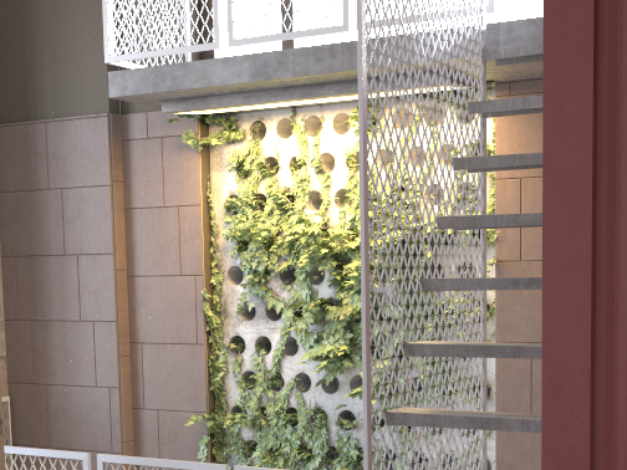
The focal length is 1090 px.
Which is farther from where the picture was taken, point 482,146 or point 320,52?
point 320,52

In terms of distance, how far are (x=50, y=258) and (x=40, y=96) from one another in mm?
1221

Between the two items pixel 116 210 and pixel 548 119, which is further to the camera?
pixel 116 210

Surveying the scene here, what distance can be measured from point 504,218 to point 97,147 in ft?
13.6

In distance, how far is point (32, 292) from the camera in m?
8.73

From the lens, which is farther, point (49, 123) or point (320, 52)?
point (49, 123)

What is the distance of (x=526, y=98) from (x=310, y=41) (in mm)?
2617

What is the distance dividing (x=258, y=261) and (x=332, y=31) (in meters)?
2.01

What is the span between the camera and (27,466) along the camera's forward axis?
8.75 m

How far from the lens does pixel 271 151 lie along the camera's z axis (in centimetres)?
789

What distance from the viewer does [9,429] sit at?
8.78 m

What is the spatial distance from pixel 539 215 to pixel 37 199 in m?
4.85

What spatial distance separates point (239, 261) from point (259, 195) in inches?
19.5

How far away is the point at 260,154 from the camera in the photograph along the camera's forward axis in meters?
7.93

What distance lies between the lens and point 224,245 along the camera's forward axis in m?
8.08

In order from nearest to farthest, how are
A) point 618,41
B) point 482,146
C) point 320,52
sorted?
point 618,41
point 482,146
point 320,52

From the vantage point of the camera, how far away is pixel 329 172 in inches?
306

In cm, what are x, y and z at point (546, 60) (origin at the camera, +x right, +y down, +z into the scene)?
(72, -53, 346)

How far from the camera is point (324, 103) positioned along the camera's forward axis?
762cm

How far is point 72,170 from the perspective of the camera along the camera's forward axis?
852 cm

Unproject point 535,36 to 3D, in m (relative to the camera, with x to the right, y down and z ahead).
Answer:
(1.16, -1.02, 5.84)

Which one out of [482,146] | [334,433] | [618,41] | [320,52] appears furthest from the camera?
[334,433]

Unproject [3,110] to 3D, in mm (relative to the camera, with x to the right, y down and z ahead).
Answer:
(-2403, -942, 8915)
